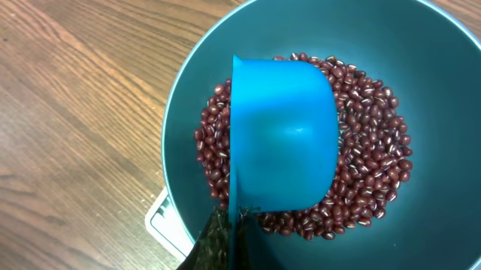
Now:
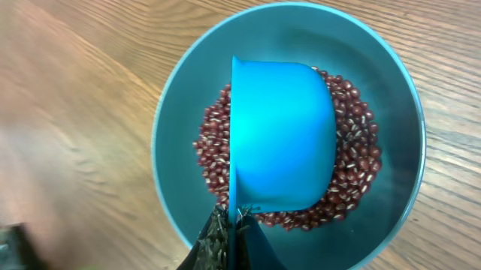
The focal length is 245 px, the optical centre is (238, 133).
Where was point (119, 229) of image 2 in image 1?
[36, 238]
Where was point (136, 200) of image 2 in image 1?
[66, 200]
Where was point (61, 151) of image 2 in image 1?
out of view
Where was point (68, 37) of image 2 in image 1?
out of view
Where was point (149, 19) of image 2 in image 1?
out of view
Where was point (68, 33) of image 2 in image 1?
out of view
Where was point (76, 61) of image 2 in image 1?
out of view
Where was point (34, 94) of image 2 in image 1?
out of view
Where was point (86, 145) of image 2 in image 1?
out of view
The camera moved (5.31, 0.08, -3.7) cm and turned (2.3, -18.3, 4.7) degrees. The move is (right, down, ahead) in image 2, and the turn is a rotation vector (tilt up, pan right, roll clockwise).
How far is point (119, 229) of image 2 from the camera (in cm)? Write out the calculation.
In image 1: (36, 238)
Lens distortion: small
Without the rotation = (36, 238) rotated by (-2.3, 18.3, -4.7) degrees = (148, 242)
Shift in x = 148 − 119 = 29 px
Pixels from centre = 148 − 238 = -90 px
Depth = (focal length × move right − pixels from centre × move ahead) / shift = (245 × 5.31 − (-90) × (-3.7)) / 29 = (1300.95 − 333) / 29 = 967.95 / 29 = 33.4 cm
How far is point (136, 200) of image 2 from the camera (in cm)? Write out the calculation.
In image 1: (66, 200)
Lens distortion: small
Without the rotation = (66, 200) rotated by (-2.3, 18.3, -4.7) degrees = (168, 209)
Shift in x = 168 − 136 = 32 px
Pixels from centre = 168 − 238 = -70 px
Depth = (focal length × move right − pixels from centre × move ahead) / shift = (245 × 5.31 − (-70) × (-3.7)) / 32 = (1300.95 − 259) / 32 = 1041.95 / 32 = 32.6 cm
